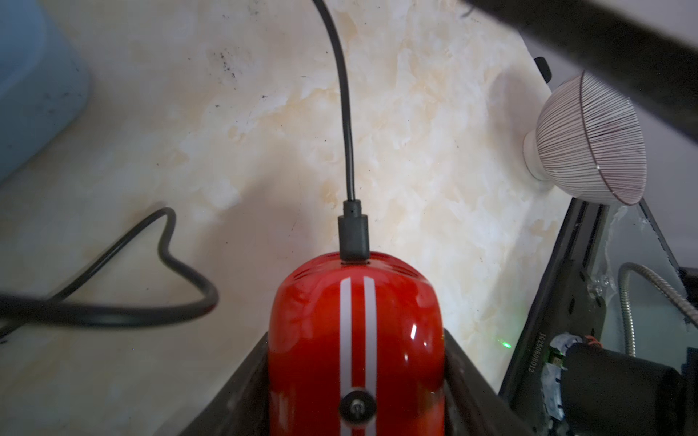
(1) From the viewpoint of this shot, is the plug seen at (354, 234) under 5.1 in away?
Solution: yes
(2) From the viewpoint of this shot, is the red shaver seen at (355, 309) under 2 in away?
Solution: no
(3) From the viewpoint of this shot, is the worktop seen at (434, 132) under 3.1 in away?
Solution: no
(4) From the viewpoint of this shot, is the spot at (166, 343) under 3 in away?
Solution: no
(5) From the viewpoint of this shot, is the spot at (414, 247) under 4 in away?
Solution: no
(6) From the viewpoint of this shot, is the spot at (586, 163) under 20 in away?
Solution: yes
